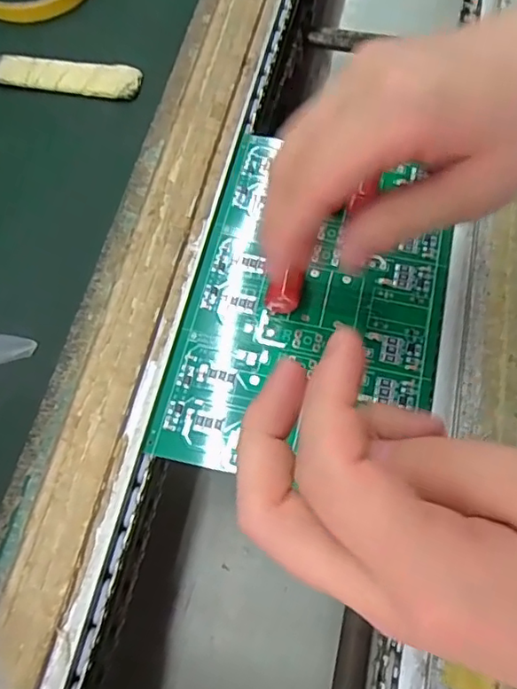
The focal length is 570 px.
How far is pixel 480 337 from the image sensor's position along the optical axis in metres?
0.26

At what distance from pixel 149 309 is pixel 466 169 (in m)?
0.16

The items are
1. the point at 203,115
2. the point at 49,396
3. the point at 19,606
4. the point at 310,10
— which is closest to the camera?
the point at 19,606

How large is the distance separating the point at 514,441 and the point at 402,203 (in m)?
0.12

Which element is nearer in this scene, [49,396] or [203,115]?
[49,396]

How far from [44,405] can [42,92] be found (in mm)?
191

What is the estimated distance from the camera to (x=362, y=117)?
0.562ft

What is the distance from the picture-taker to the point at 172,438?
0.870ft

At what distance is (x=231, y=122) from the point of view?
321mm

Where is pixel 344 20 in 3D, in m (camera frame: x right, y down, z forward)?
(0.078, -0.294, 0.501)

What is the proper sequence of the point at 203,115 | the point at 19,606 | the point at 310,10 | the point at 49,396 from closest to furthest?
the point at 19,606 → the point at 49,396 → the point at 203,115 → the point at 310,10

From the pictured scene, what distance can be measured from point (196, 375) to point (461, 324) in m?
0.13

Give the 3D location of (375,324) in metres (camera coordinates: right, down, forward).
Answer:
(0.058, -0.011, 0.280)

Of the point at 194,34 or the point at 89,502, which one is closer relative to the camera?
the point at 89,502

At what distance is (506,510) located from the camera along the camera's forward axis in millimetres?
144

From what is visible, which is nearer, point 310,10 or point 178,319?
point 178,319

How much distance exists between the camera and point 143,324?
0.903 feet

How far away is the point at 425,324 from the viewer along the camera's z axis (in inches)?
10.99

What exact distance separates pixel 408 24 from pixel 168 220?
34.9cm

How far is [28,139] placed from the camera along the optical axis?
0.33 metres

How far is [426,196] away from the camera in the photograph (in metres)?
0.19

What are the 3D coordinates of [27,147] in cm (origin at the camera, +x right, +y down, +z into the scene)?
(-13.2, -11.3, 32.7)

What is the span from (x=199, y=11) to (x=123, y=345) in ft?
0.72
